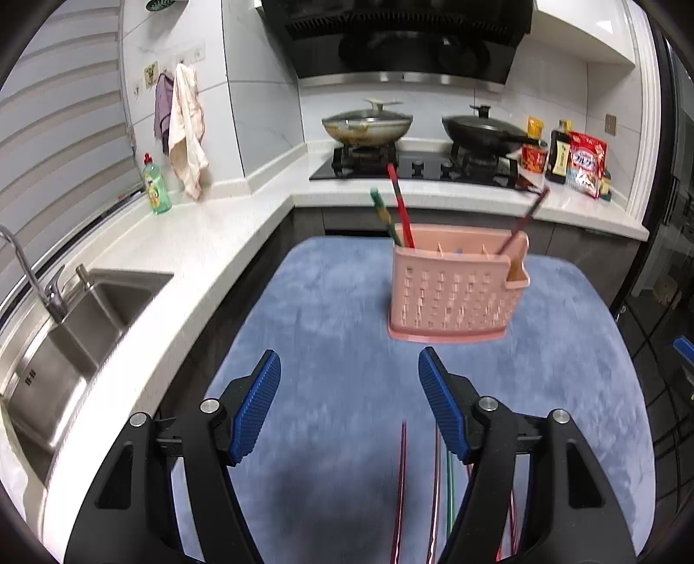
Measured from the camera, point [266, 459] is 23.9 centimetres away.
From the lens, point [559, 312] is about 37.0 centimetres away.
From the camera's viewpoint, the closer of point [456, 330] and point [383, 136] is point [456, 330].
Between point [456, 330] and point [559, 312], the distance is 23.5 centimetres.
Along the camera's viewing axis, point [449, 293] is 30.4 centimetres out.
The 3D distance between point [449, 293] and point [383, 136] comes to 65.8 centimetres.
